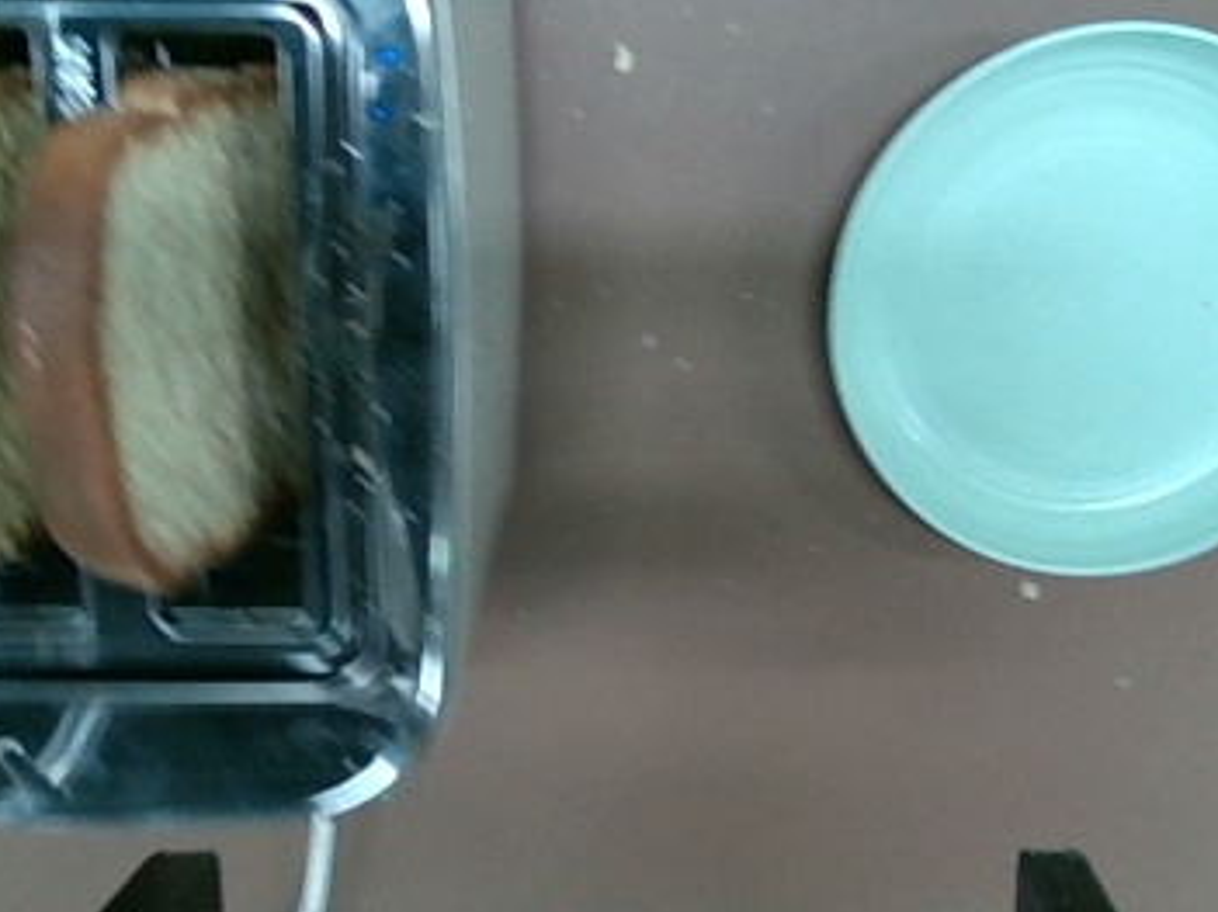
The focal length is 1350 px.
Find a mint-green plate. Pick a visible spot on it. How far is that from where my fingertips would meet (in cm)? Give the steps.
Where the fingertips would meet: at (624, 880), depth ≈ 16.4 cm
Mint-green plate: at (1108, 289), depth ≈ 48.8 cm
Forward = object depth - fingertip depth = 48.8 - 16.4 = 32.4 cm
Right of the fingertips ≈ 15.6 cm
Down from the fingertips ≈ -9.2 cm
Straight-line distance = √(forward² + right² + down²) = √(32.4² + 15.6² + (-9.2)²) = 37.1 cm
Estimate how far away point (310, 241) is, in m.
0.293
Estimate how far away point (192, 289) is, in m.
0.283
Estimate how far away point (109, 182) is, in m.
0.255
